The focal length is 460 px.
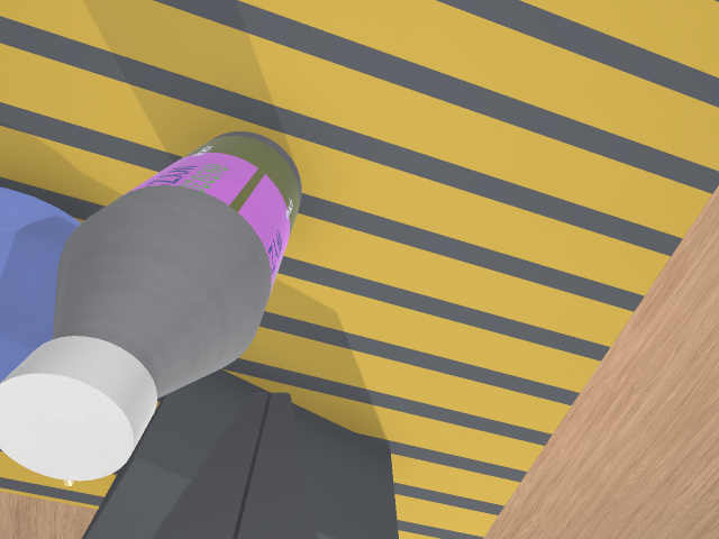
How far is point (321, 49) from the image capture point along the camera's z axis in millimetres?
234

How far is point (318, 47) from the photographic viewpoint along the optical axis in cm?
23.3

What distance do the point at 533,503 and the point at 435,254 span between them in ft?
6.09

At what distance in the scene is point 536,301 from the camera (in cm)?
30.0

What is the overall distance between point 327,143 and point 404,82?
0.05 metres

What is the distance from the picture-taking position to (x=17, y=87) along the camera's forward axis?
239 millimetres

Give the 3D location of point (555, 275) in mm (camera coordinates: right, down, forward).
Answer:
(125, 4, 292)

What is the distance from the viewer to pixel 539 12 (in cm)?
22.8

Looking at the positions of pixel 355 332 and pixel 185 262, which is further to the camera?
pixel 355 332

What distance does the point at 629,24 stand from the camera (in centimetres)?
23.1

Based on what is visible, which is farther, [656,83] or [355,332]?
[355,332]

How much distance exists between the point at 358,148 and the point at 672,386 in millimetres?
1714

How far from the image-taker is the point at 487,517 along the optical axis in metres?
0.39

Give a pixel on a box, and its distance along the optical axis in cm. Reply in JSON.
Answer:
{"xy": [192, 431], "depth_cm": 26.5}

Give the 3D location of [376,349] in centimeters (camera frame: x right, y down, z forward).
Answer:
(1.2, 5.5, 31.4)

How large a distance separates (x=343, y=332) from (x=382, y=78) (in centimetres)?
16.0

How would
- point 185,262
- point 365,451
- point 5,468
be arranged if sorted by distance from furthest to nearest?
point 5,468
point 365,451
point 185,262

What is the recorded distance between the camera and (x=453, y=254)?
284 millimetres

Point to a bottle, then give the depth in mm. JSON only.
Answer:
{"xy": [151, 303], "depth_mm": 116}
